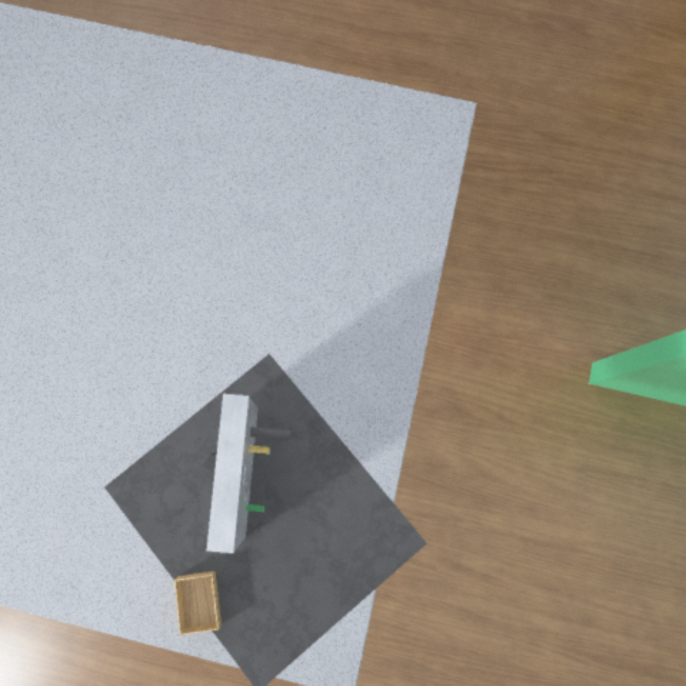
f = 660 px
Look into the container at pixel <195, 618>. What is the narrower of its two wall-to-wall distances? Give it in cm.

5.4 centimeters.

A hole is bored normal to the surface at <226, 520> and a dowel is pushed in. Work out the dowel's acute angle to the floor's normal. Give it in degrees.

0°.

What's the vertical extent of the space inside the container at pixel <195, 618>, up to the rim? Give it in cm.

3.3 centimeters.

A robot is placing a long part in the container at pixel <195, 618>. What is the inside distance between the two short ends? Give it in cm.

7.5 centimeters.

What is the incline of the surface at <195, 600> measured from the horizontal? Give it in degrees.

0°.

